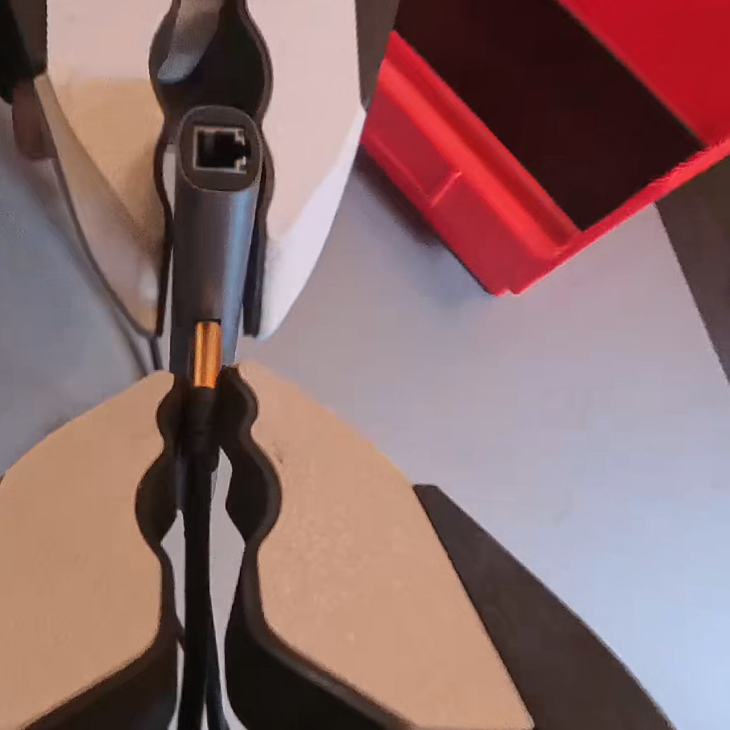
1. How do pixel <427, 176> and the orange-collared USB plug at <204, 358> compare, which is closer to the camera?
the orange-collared USB plug at <204, 358>
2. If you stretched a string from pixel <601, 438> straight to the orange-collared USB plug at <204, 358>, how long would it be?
284 mm
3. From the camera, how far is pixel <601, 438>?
368 mm
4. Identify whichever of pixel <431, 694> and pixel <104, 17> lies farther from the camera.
pixel <104, 17>
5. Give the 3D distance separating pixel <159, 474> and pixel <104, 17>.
99 mm
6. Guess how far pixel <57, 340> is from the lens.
257 mm
